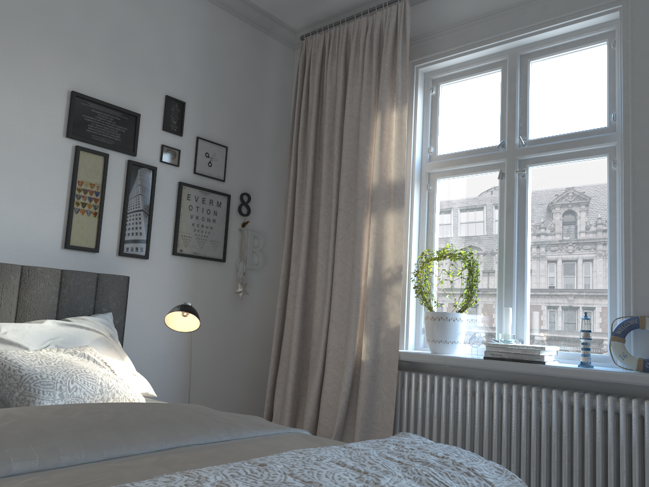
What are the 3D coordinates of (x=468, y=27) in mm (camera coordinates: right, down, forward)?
(770, -1213, 3013)

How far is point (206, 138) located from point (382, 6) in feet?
4.13

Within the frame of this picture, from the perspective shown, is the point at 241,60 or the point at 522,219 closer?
the point at 522,219

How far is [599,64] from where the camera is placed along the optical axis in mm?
2684

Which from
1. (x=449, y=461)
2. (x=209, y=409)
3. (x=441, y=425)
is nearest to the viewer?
(x=449, y=461)

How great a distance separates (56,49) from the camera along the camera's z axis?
267 centimetres

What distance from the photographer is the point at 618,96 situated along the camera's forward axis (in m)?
2.56

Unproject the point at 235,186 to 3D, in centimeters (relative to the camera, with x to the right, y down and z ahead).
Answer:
(-55, -42, 348)

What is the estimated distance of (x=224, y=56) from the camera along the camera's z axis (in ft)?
11.3

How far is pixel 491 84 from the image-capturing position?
3.04 m

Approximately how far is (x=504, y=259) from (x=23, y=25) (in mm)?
2526

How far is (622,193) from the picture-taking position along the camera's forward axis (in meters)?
2.43

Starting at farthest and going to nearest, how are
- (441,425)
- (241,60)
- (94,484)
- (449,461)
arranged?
(241,60) → (441,425) → (449,461) → (94,484)

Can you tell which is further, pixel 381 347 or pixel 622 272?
pixel 381 347

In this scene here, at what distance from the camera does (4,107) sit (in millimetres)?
2491

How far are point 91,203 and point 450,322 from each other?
1.87 m

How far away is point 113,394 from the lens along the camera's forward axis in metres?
1.98

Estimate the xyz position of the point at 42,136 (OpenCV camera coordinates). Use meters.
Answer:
(-1.31, -0.54, 2.61)

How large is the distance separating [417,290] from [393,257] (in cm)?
25

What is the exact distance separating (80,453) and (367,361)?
180cm

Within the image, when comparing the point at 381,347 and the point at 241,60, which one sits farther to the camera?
the point at 241,60

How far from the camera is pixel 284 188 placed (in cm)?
381

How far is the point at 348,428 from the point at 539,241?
4.44 ft
